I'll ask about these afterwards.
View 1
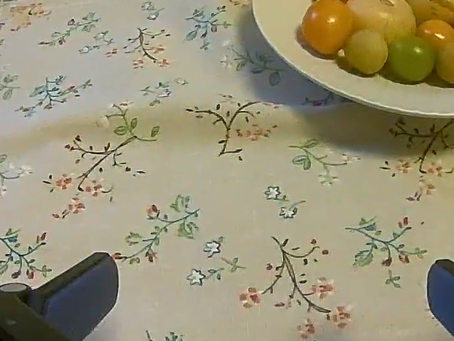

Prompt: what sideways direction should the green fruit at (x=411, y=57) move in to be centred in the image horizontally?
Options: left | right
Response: left

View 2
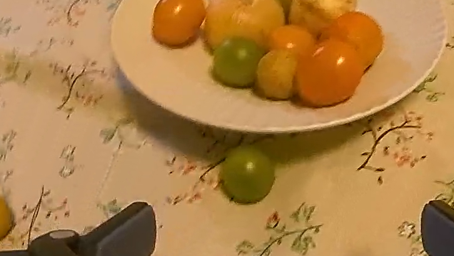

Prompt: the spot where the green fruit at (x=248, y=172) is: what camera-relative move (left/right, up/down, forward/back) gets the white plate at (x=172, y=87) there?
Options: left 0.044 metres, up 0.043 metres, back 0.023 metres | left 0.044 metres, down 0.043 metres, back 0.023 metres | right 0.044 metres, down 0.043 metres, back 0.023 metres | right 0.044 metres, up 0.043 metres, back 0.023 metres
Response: right 0.044 metres, down 0.043 metres, back 0.023 metres

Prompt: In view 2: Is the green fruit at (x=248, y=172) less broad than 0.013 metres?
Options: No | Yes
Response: No

